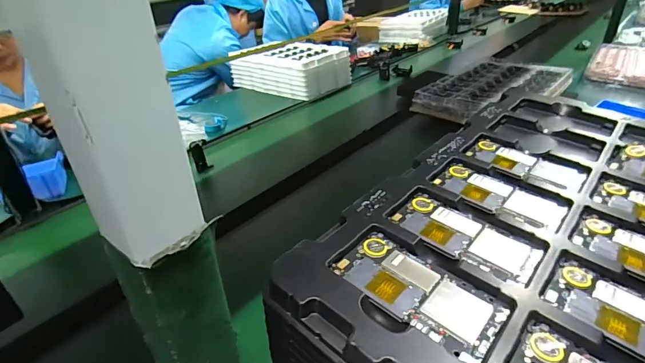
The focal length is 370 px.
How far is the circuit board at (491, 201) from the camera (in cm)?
38.8
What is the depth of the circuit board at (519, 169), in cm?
43.6
